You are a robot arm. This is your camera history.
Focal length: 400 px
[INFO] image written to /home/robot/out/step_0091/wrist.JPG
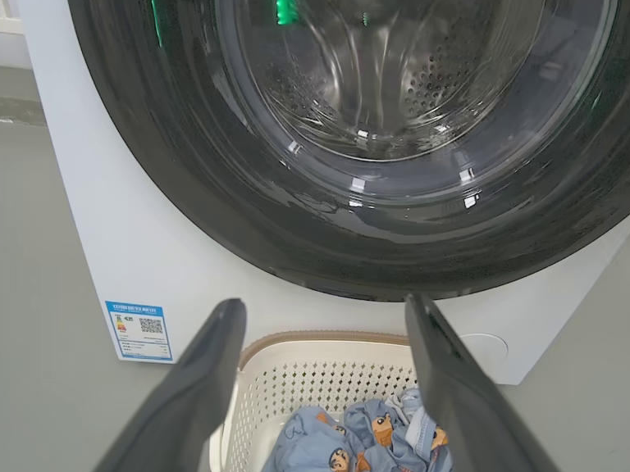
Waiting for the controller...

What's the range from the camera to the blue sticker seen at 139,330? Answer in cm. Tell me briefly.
About 49.2 cm.
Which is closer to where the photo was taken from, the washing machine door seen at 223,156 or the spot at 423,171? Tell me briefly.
The closer one is the washing machine door seen at 223,156.
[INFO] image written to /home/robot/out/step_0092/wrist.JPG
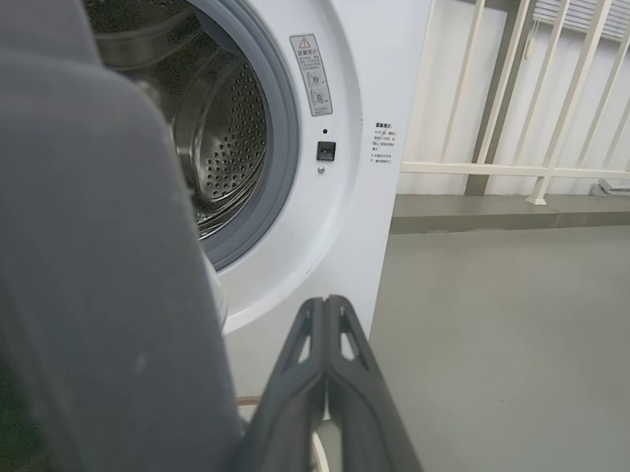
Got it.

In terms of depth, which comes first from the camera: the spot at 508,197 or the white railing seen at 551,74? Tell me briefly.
the white railing seen at 551,74
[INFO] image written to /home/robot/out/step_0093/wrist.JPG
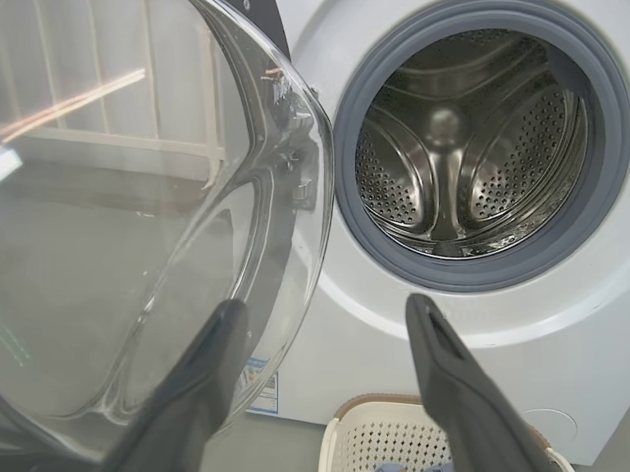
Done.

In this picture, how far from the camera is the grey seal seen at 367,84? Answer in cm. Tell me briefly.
Maybe 41.2 cm.
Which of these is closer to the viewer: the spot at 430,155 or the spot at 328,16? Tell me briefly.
It looks like the spot at 328,16 is nearer.
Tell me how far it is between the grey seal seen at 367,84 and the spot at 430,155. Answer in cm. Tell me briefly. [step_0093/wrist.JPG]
Roughly 34.9 cm.
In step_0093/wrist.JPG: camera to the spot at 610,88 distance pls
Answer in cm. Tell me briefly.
37.7 cm or so.
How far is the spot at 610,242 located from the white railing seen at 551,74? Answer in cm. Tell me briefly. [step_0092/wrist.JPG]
I get 69.4 cm.
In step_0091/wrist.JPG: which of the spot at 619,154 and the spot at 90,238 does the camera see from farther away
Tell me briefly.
The spot at 90,238 is deeper.
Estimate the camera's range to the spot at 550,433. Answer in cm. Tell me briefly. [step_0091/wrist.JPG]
Maybe 52.8 cm.
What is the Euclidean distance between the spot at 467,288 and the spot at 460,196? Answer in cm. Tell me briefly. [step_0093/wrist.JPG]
They're about 29.5 cm apart.
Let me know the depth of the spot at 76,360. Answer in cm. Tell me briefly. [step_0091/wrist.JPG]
Maybe 54.3 cm.
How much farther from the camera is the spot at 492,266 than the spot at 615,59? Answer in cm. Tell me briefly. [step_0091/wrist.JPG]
It's 8.9 cm deeper.
